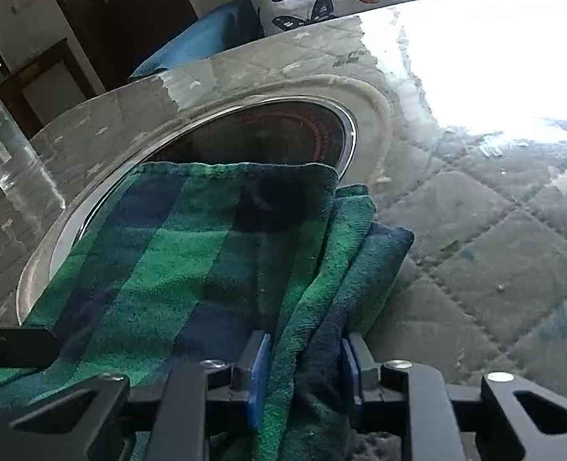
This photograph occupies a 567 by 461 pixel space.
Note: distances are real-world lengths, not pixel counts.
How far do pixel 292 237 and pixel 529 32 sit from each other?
29.7cm

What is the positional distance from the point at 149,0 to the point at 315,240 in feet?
8.894

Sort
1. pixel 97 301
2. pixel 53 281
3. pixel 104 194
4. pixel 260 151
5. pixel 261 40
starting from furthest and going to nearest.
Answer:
pixel 261 40
pixel 104 194
pixel 260 151
pixel 53 281
pixel 97 301

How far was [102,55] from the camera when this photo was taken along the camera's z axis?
2.634 metres

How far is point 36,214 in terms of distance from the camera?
448 millimetres

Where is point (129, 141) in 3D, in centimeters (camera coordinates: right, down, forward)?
(-17.1, -9.9, 49.0)

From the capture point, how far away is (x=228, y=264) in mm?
202

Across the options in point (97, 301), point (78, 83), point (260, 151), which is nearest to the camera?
point (97, 301)

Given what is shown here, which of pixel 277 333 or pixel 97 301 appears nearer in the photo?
pixel 277 333

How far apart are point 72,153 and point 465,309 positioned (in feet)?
1.787

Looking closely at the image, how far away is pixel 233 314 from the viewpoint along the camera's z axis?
182 mm

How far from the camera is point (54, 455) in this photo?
57 mm

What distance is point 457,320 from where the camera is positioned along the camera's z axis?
0.532ft

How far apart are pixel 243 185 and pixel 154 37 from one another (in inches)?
106.77

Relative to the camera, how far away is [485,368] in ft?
0.467

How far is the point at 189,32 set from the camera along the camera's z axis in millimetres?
1689

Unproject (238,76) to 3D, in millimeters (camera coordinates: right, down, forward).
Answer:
(-52, -176, 512)

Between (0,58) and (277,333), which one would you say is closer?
(277,333)

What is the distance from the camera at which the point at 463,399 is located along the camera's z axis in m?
0.089

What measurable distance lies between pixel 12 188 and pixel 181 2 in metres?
1.975

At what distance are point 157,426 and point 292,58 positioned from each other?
473 mm

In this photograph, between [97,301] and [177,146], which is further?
[177,146]

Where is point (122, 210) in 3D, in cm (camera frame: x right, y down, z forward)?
(-9.3, -1.2, 25.8)
